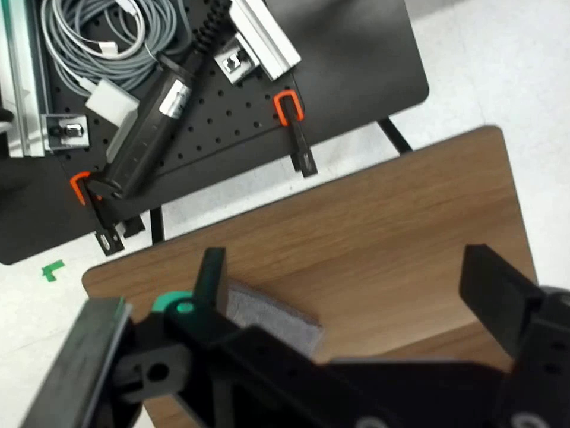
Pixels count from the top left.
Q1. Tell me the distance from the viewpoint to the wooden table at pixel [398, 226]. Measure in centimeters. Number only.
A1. 61.0

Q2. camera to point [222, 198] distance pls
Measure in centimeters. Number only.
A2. 133.4

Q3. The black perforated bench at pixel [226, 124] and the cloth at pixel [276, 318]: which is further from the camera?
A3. cloth

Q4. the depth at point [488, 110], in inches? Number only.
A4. 52.7

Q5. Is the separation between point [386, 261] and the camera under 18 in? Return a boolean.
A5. False

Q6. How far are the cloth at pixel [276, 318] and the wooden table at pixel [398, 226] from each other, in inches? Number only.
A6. 8.6

